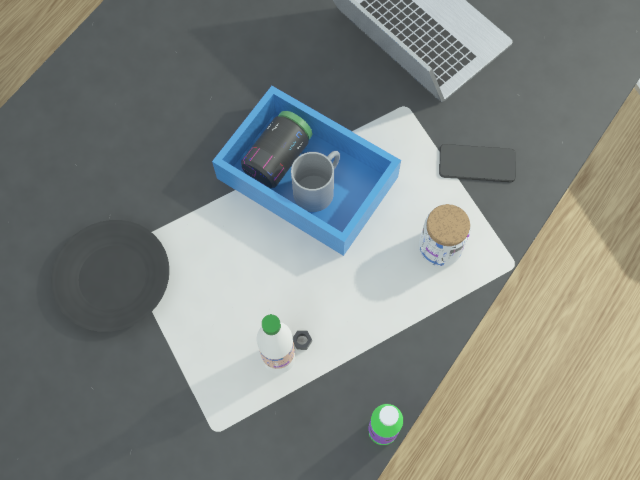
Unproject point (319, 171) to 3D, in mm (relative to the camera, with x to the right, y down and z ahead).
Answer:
(-1, -134, 1619)

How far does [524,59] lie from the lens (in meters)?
1.744

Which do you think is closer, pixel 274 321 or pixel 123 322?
pixel 274 321

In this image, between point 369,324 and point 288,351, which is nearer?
point 288,351

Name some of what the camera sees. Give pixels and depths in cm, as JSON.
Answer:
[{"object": "jar", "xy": [444, 235], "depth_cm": 147.3}, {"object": "laptop", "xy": [431, 37], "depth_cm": 175.2}]

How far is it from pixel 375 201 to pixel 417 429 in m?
0.969

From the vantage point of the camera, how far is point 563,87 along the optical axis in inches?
67.66

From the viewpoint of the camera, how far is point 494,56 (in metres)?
1.734

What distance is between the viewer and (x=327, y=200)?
1.593 m

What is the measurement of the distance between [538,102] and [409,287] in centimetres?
48.9

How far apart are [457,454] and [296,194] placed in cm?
107.0

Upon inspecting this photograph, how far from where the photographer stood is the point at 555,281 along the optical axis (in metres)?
2.467

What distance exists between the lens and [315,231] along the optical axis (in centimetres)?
156.4

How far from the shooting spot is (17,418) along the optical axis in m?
1.480

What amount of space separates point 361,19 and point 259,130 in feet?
0.983

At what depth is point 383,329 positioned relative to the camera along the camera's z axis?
5.031 feet

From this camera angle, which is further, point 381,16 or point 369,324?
point 381,16

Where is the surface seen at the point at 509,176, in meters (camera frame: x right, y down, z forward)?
(0.374, -0.125, 1.636)
